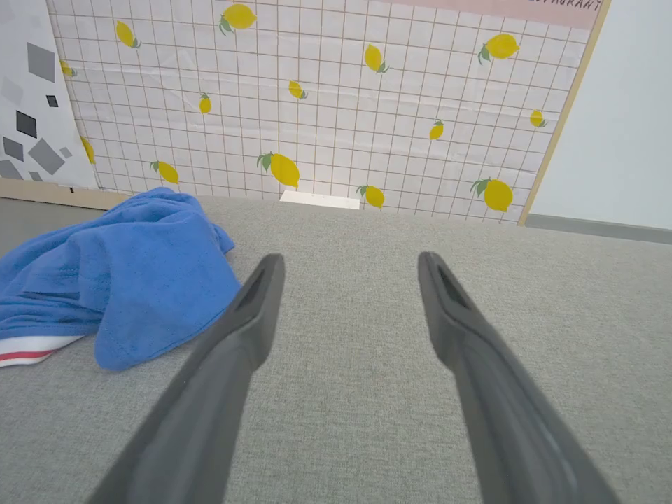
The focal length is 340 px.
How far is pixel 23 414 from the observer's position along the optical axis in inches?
7.98

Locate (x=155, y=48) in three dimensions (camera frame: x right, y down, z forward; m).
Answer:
(-0.417, -0.468, 0.767)

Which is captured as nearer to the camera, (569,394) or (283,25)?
(569,394)

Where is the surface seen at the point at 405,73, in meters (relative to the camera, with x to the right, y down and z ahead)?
(0.155, -0.398, 0.755)

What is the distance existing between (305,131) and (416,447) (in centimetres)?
77.6

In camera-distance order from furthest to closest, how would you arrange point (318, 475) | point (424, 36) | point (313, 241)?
point (424, 36) → point (313, 241) → point (318, 475)

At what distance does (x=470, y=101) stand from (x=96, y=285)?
0.806 m

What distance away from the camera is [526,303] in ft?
0.998

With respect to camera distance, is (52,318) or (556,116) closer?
(52,318)

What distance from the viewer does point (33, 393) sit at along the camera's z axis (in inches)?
8.43

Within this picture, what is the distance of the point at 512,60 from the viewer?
0.719 m

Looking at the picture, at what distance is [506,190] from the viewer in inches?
34.67

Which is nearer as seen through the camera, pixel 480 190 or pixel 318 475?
pixel 318 475

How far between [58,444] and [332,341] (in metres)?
0.173

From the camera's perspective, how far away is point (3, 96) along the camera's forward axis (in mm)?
851

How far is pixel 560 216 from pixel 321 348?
3.714ft

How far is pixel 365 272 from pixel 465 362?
24.9 centimetres

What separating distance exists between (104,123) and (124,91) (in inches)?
4.53

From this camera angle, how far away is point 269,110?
82.6 cm

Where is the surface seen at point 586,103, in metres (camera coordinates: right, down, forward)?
(0.684, -0.404, 0.908)

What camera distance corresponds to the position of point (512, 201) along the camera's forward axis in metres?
0.897

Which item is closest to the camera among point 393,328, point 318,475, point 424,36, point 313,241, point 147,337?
point 318,475

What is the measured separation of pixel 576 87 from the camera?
73.5 centimetres
